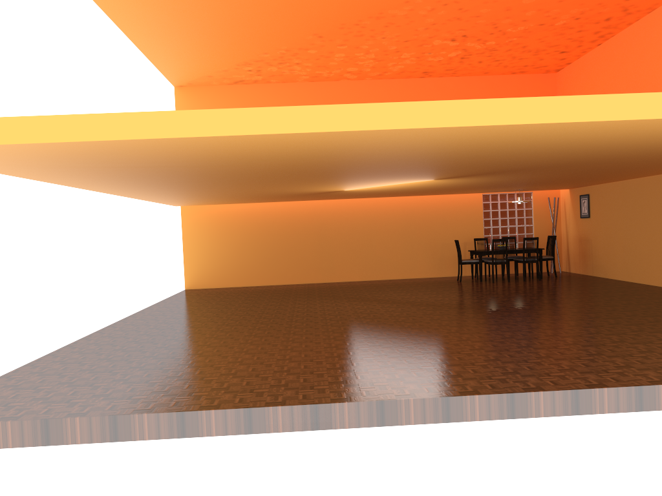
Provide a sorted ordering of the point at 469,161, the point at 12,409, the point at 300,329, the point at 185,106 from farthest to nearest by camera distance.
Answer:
the point at 185,106 → the point at 300,329 → the point at 469,161 → the point at 12,409

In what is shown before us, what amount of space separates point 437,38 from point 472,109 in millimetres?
6485

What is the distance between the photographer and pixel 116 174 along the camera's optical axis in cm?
536

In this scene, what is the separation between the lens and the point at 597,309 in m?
6.88

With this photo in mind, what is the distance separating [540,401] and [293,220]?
870 cm

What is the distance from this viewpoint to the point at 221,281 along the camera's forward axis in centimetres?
1195

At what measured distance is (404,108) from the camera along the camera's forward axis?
3596 millimetres

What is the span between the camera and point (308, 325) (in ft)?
21.9

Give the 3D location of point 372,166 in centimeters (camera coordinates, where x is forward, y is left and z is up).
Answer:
(575, -41, 81)

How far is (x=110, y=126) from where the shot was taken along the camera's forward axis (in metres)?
3.53

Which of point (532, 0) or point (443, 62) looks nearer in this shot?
point (532, 0)

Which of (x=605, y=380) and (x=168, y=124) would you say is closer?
(x=168, y=124)

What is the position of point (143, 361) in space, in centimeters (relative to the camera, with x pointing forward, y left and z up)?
(514, 168, -102)

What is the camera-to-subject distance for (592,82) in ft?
34.8

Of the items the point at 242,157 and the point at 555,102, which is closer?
the point at 555,102

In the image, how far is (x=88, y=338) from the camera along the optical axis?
21.3 feet

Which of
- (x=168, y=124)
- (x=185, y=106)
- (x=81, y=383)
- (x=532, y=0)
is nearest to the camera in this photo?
(x=168, y=124)

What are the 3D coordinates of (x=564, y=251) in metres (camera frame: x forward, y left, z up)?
(12.08, -4.92, -0.07)

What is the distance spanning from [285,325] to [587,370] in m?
3.56

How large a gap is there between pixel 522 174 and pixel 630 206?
125 inches

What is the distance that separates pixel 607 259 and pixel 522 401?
7.70 metres

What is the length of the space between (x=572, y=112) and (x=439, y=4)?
5106 millimetres

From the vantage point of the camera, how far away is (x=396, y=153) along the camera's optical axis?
4783mm
